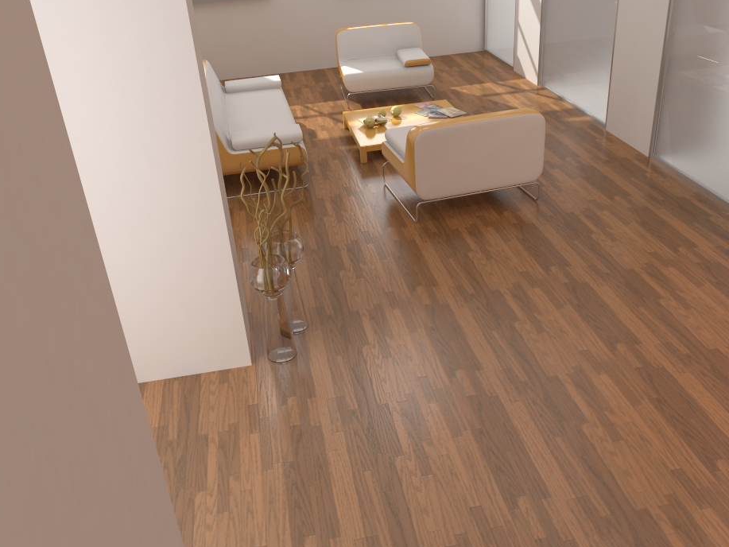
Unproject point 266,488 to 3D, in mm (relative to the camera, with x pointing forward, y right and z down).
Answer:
(2787, -385, 847)

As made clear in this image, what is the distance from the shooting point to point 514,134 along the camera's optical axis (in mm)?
4595

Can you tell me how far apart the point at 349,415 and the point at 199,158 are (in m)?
1.29

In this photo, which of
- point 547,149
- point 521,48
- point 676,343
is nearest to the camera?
point 676,343

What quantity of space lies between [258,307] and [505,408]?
1541 mm

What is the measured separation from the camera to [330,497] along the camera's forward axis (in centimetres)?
273

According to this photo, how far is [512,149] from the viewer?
464 cm

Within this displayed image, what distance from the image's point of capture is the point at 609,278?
398 centimetres

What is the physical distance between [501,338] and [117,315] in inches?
113

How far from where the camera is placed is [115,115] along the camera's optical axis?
110 inches

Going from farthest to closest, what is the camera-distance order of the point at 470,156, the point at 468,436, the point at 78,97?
the point at 470,156 → the point at 468,436 → the point at 78,97

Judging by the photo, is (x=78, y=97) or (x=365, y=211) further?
(x=365, y=211)

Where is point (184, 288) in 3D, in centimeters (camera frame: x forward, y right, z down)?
(323, -83, 7)

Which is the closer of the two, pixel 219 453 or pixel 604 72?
pixel 219 453

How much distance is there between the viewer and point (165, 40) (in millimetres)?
2703

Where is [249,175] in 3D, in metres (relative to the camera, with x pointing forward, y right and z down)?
(5.75, -0.94, -0.80)

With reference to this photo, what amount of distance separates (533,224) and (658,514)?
2.39m

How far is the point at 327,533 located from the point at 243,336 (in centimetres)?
114

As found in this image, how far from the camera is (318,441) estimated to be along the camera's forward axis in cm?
300

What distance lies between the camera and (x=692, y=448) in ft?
9.25

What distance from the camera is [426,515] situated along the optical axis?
262cm

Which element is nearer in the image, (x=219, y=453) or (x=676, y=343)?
(x=219, y=453)

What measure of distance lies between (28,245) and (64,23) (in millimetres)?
2363
